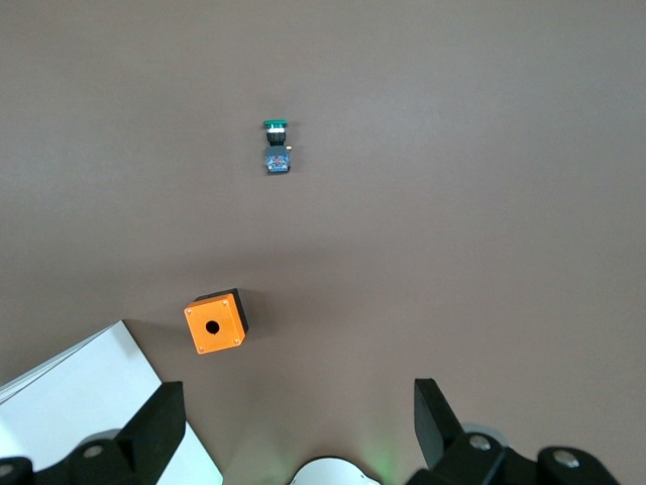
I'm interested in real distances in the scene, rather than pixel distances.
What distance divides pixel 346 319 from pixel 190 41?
505mm

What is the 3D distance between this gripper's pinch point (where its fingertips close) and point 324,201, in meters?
0.484

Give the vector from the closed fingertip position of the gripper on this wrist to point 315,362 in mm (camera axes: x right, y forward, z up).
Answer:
(-7, 515, -145)

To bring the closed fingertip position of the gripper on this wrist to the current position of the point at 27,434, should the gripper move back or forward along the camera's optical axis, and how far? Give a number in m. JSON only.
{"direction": "forward", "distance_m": 0.251}

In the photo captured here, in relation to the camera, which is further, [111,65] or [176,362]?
[176,362]

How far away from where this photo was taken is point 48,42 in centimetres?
59.6

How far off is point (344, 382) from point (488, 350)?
0.254m

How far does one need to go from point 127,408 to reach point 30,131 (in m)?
0.463

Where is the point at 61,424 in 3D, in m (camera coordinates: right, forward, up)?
(-0.313, 0.458, -0.214)

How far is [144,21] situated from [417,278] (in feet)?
1.918

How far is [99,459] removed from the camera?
100mm

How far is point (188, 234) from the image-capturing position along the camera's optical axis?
645 millimetres

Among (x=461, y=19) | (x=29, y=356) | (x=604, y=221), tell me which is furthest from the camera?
(x=29, y=356)

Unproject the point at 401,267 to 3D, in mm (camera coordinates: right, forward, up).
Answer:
(125, 646, -38)

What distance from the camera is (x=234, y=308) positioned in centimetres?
61.9

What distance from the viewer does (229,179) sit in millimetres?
627

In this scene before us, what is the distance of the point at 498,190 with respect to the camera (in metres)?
0.622

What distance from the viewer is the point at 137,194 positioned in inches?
25.00

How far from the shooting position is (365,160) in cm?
61.8

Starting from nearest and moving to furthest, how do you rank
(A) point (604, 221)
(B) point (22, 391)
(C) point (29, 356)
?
(B) point (22, 391)
(A) point (604, 221)
(C) point (29, 356)

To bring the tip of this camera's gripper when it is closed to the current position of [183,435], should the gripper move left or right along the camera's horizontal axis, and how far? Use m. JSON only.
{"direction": "left", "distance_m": 0.044}

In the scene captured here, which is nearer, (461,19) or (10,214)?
(461,19)

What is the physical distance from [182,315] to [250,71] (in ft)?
1.364

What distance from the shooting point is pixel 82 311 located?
67.0cm

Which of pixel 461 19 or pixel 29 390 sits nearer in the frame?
pixel 29 390

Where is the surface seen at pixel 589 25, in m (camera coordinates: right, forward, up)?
(0.393, 0.575, 0.324)

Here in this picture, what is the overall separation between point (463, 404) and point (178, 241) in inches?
22.39
